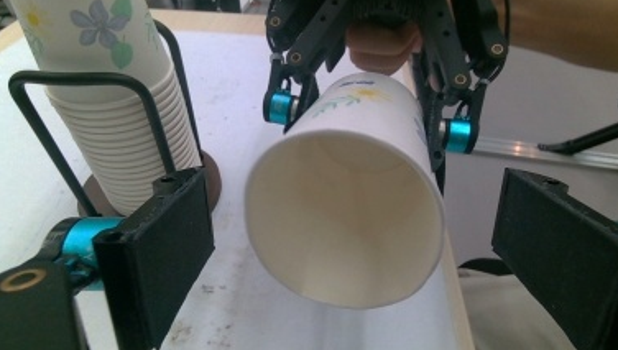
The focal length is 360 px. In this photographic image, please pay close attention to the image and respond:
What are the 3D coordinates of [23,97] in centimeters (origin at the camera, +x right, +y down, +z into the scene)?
(-15.0, -4.0, 19.2)

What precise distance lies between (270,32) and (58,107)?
0.426ft

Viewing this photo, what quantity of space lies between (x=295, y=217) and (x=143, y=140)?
129 mm

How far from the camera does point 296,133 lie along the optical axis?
9.9 cm

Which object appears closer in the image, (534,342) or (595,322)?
(595,322)

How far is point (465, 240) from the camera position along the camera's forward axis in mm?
1027

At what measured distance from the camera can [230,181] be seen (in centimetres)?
31.5

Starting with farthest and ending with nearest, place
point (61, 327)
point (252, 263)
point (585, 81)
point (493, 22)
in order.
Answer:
1. point (585, 81)
2. point (252, 263)
3. point (493, 22)
4. point (61, 327)

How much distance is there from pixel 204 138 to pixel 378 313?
0.757 feet

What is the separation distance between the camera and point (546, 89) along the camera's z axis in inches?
62.74

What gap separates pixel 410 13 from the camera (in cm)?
17.2

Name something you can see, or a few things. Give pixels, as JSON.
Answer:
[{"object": "black wire holder", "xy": [87, 78]}]

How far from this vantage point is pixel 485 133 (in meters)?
1.362

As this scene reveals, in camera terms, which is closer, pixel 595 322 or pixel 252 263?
pixel 595 322

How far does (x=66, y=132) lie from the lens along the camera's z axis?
0.358 metres

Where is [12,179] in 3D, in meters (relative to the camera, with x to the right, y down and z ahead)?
(-0.253, 0.004, 0.311)

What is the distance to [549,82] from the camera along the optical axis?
64.56 inches

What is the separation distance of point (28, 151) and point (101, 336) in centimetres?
21.2
